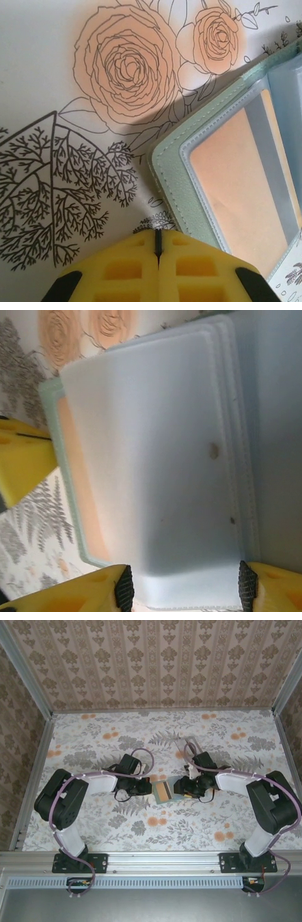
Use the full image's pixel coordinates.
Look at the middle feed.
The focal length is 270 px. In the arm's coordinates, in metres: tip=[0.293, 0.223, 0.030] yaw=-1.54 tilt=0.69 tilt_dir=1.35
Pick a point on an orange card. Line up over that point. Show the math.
Orange card: pixel (82, 494)
Spot straight below the gripper: (203, 561)
Offset right in the image ~ -0.074 m
Offset up in the image ~ 0.012 m
Image right, in the arm's axes = (cos(yaw), sin(yaw)) = (cos(-1.54), sin(-1.54)) = (0.031, -1.000)
Image up, in the arm's axes = (-sin(yaw), cos(yaw)) = (1.000, 0.031)
Move = offset right * image right + offset up * image up = -0.074 * (0.031, -1.000) + 0.012 * (1.000, 0.031) = (0.010, 0.074) m
New position = tip + move = (0.293, 0.223) + (0.010, 0.074) = (0.303, 0.297) m
Distance to move = sqrt(0.010**2 + 0.074**2) = 0.075 m
Lined up before the move (within 0.02 m)? 0.075 >= 0.02, so no
